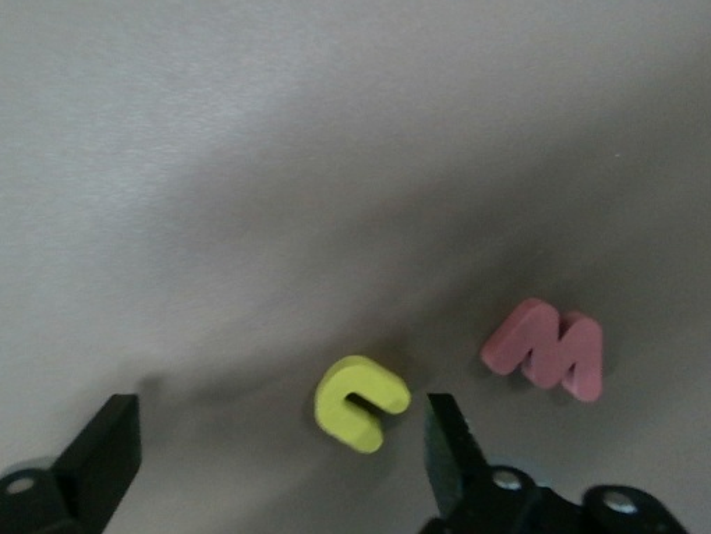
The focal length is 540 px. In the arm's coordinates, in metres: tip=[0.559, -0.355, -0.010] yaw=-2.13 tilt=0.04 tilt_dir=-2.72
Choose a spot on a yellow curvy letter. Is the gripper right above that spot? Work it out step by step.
Yellow curvy letter: pixel (335, 399)
Spot straight below the gripper: (282, 409)
Offset right in the picture ≈ 0.015 m
Offset up in the picture ≈ 0.006 m
Picture right, in the arm's axes = (cos(yaw), sin(yaw)) = (cos(-2.13), sin(-2.13)) = (-0.531, -0.848)
Picture up, in the arm's axes = (-sin(yaw), cos(yaw)) = (0.848, -0.531)
Move = offset right * picture right + offset up * picture up = 0.015 * (-0.531, -0.848) + 0.006 * (0.848, -0.531) = (-0.003, -0.016) m
Goal = tip + move = (0.559, -0.355) + (-0.003, -0.016) = (0.556, -0.371) m
Distance to move = sqrt((-0.003)^2 + (-0.016)^2) = 0.016 m
Lined up (within 0.02 m)? 0.016 < 0.02, so yes
